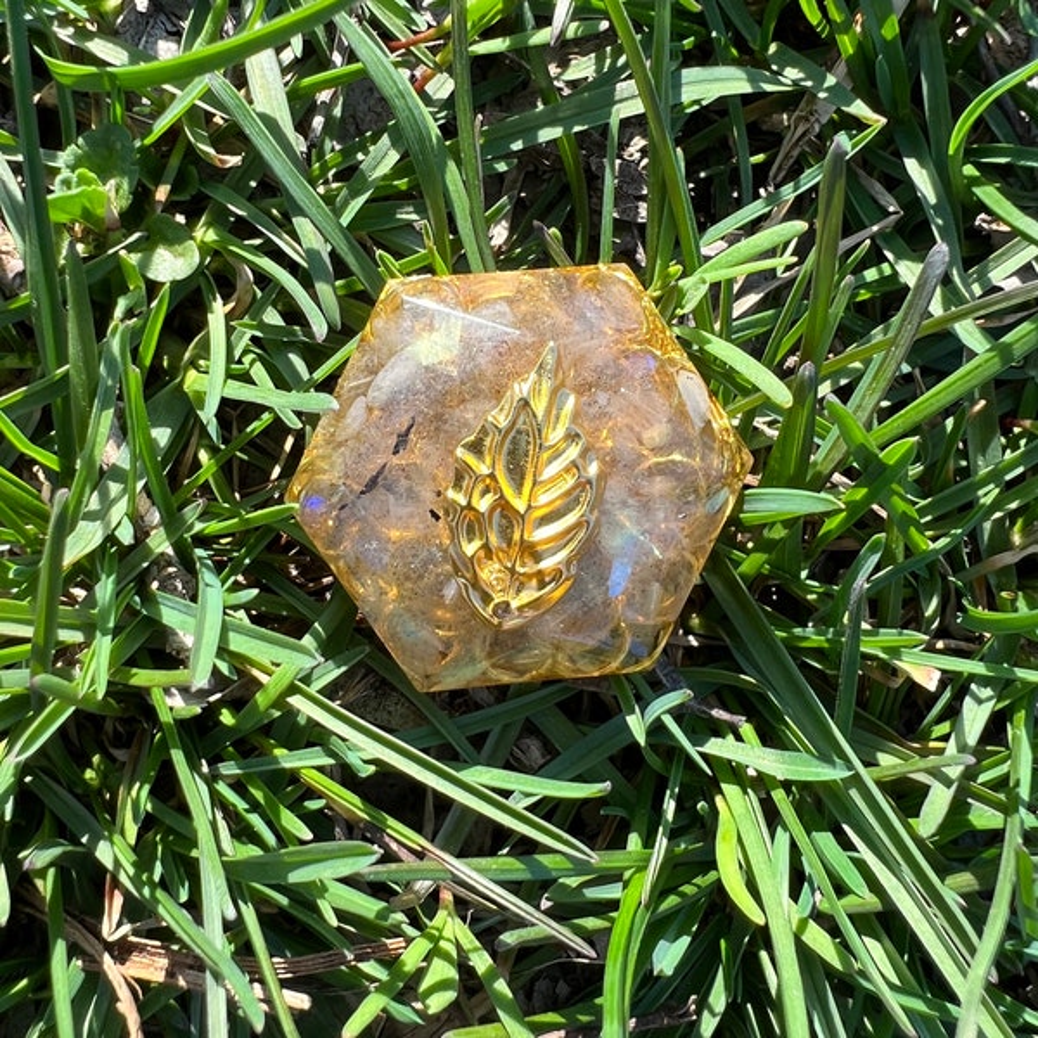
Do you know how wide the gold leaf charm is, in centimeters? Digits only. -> 1.3
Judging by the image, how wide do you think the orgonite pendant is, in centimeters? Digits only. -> 3.7
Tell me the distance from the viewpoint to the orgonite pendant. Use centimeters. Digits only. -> 17.6
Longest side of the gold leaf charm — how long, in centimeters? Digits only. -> 2.6
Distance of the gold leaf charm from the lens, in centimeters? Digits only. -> 17.7
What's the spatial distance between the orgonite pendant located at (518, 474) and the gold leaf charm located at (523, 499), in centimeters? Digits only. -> 0.2
